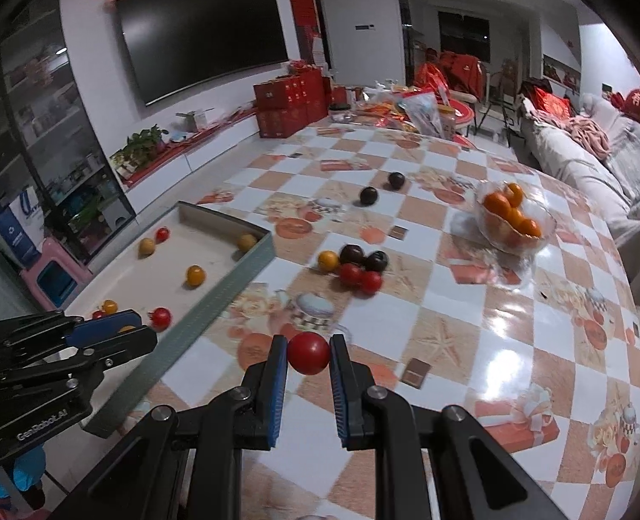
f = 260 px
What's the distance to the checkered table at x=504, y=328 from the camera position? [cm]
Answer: 20.5 cm
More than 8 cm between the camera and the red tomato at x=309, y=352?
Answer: yes
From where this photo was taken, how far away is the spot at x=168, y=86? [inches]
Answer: 56.9 in
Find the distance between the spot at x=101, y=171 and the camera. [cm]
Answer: 117.0 cm
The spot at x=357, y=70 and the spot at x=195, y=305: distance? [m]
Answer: 5.080 m
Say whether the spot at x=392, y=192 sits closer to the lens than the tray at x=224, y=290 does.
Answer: no
